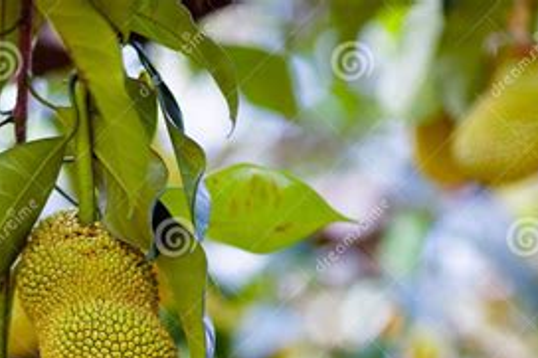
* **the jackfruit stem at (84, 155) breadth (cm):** 1
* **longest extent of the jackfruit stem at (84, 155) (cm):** 10
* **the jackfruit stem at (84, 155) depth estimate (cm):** 153
